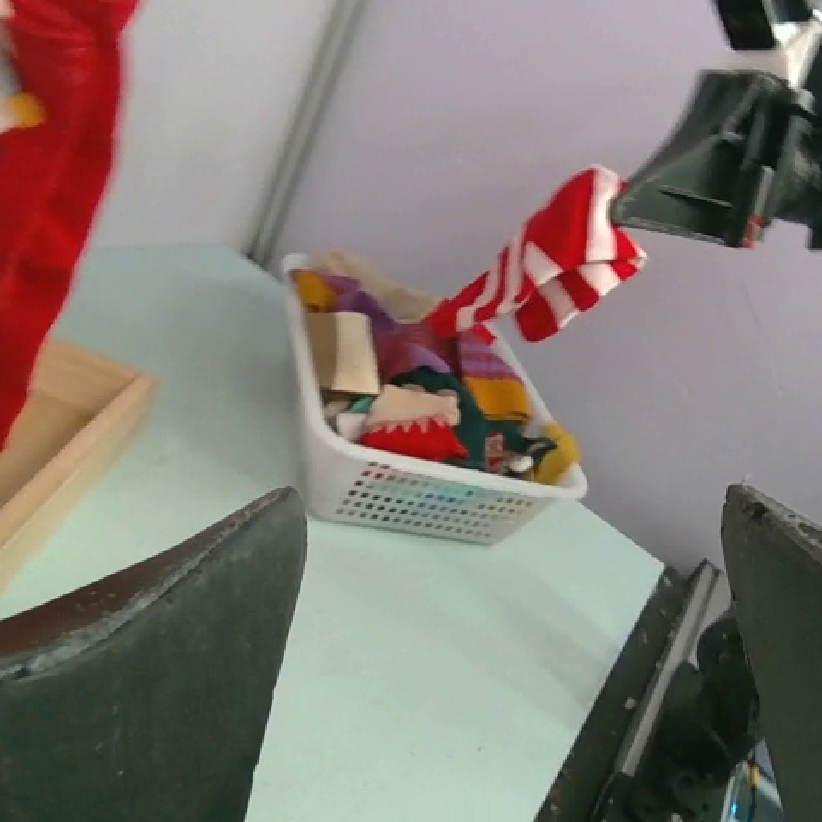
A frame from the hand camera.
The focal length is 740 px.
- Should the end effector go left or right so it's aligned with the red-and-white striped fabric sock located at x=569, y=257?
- Right.
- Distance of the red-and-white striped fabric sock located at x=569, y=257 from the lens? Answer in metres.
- 0.411 m.
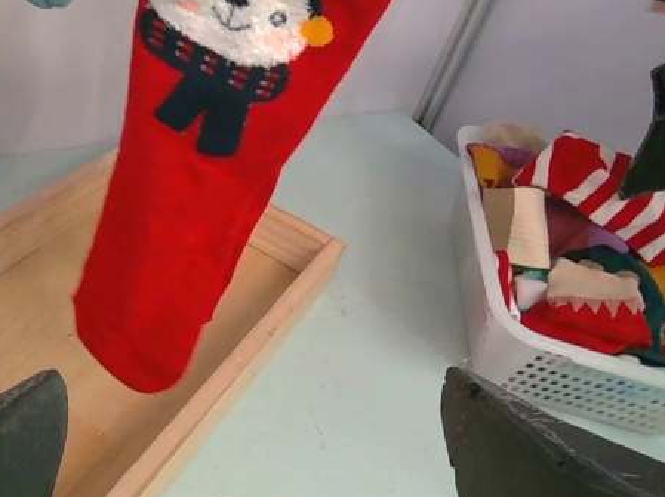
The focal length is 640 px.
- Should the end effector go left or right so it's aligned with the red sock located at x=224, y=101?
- Left.
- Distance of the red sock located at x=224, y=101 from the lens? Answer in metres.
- 0.231 m.
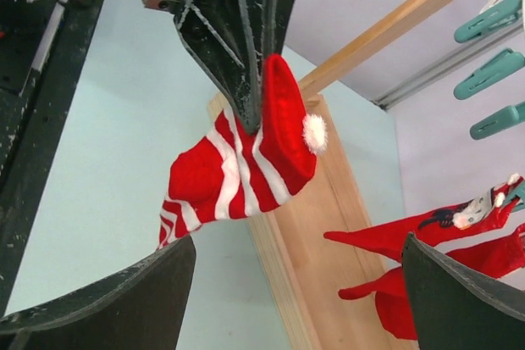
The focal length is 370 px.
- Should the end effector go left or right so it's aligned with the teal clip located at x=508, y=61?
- Right.
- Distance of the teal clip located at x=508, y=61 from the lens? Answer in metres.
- 0.297 m.
